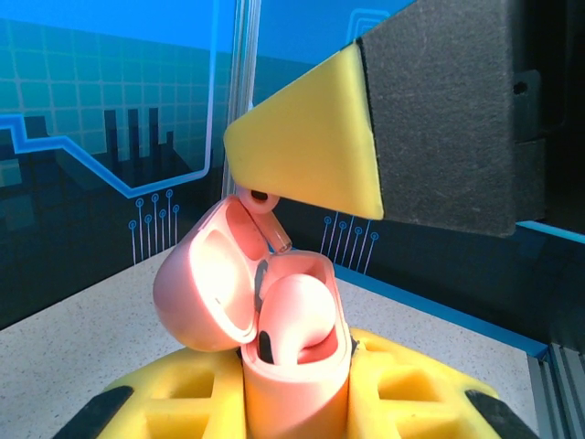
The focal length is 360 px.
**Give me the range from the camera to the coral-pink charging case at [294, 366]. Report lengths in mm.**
68 mm

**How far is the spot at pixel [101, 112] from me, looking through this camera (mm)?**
544 mm

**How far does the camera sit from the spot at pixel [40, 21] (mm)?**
440 mm

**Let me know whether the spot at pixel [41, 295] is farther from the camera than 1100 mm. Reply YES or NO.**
NO

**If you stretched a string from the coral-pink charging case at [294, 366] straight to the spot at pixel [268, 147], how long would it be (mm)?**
46 mm

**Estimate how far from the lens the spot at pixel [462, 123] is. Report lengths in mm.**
69 mm

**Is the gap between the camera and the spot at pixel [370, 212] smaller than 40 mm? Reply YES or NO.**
NO

